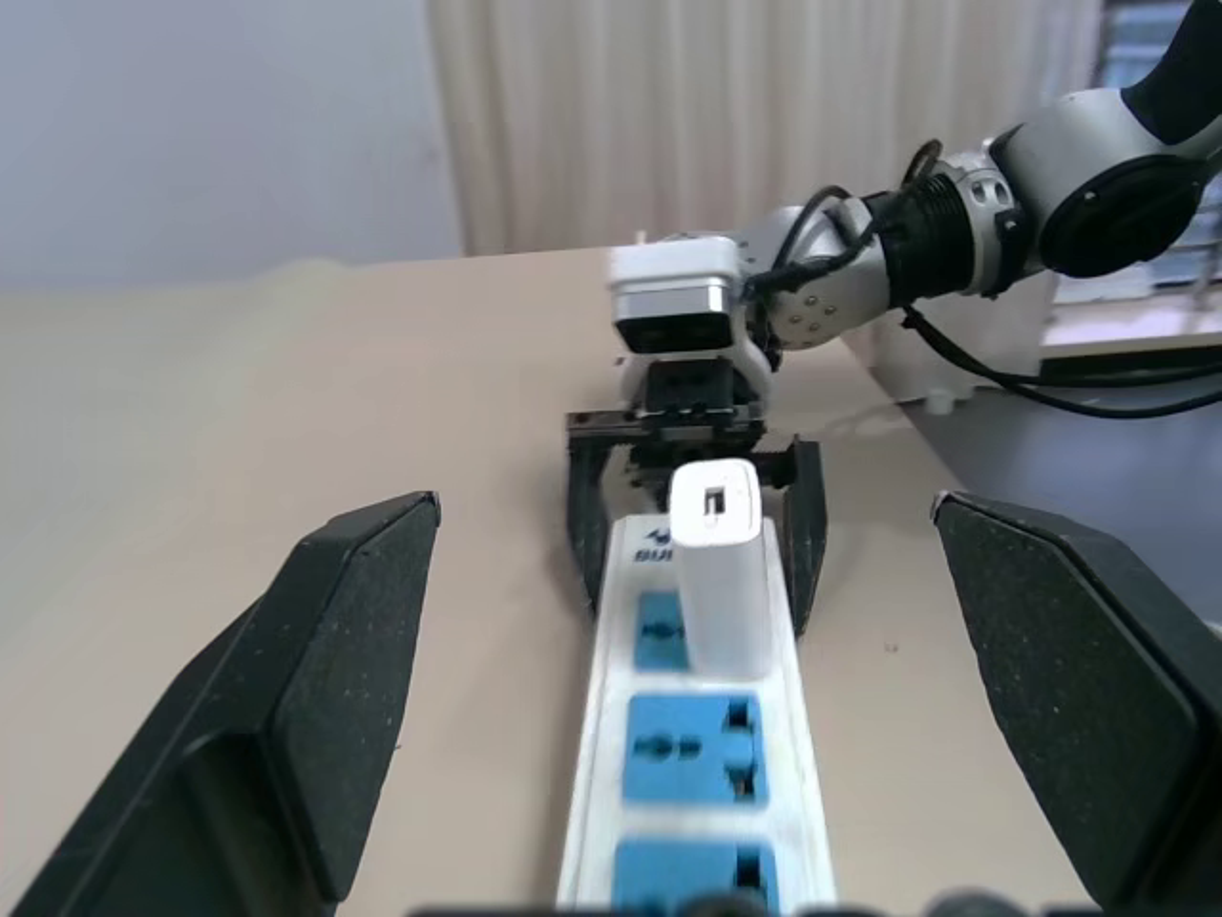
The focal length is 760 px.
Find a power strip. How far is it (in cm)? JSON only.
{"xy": [697, 801], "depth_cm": 17.7}
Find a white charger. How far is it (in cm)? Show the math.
Pixel: (715, 495)
Endpoints: (711, 460), (728, 677)
Apparent span = sqrt((728 - 711)^2 + (677 - 460)^2) = 218 px
Real span ≈ 6.0 cm
Depth = focal length * real span / apparent span = 760 * 6.0 / 218 = 20.9 cm
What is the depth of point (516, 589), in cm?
29.7
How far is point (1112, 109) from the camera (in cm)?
31.5
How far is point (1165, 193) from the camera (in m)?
0.305
